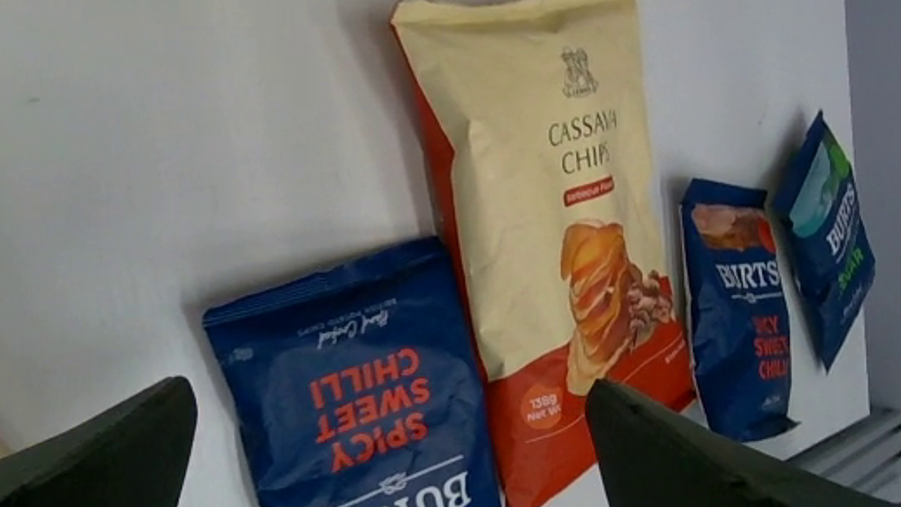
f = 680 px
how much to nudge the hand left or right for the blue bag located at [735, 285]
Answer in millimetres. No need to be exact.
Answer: right by 244mm
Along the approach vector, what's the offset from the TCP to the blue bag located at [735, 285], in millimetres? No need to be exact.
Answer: 254mm
